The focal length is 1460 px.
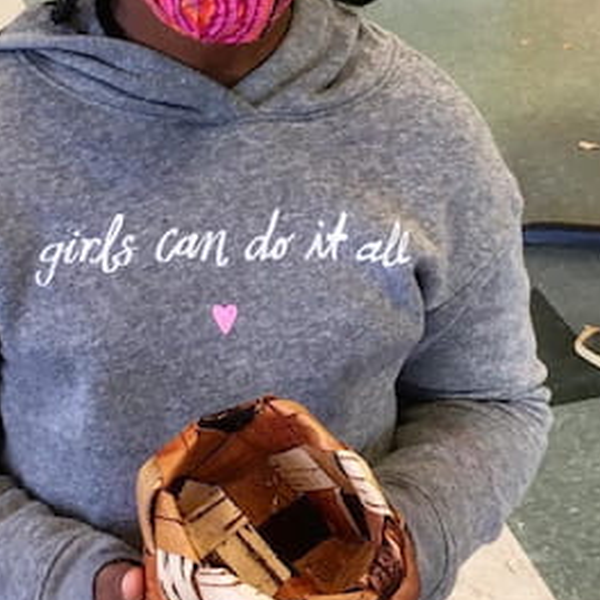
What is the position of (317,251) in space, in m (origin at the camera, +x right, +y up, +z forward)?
(0.01, 0.03, 0.80)

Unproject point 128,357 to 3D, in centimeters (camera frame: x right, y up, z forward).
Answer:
(-9, -3, 79)

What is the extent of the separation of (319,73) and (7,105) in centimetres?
18

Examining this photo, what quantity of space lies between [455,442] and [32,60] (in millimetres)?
333

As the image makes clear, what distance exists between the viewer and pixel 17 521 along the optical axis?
783mm

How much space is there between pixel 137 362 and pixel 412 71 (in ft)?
0.79

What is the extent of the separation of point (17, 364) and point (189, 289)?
0.11 m

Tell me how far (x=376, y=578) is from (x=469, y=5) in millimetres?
2712

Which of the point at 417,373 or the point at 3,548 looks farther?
the point at 417,373

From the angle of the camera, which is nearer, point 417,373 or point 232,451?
point 232,451

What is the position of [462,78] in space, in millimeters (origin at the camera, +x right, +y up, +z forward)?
(330, 450, 2955)

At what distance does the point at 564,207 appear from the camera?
2574 millimetres

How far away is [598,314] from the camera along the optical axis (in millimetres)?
2321

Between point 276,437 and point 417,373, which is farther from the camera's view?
point 417,373

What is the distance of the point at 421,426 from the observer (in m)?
0.90

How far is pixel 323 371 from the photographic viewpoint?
82 centimetres

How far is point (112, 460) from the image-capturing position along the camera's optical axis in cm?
81

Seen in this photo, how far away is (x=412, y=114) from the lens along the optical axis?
0.84m

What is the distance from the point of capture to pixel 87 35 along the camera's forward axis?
2.67ft

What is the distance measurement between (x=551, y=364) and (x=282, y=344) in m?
1.45

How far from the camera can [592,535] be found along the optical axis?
1.92 meters
